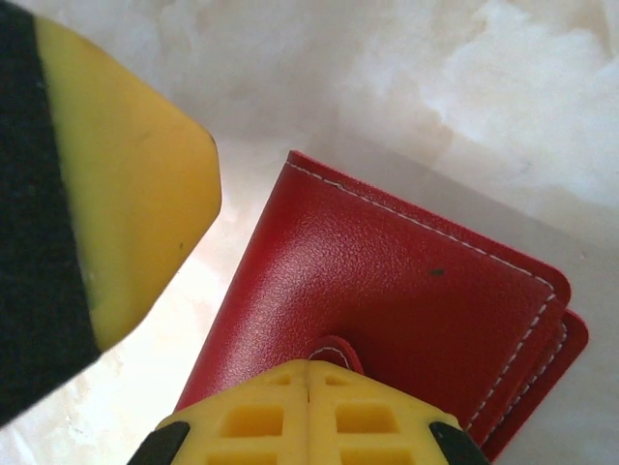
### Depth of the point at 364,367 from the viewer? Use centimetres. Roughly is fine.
8 centimetres

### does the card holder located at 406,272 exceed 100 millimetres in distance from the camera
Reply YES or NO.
NO

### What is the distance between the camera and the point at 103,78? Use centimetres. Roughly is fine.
4 centimetres

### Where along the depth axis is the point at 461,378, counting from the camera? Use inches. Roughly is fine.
3 inches

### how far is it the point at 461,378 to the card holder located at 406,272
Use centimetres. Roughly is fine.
2 centimetres

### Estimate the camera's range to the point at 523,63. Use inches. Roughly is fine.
3 inches

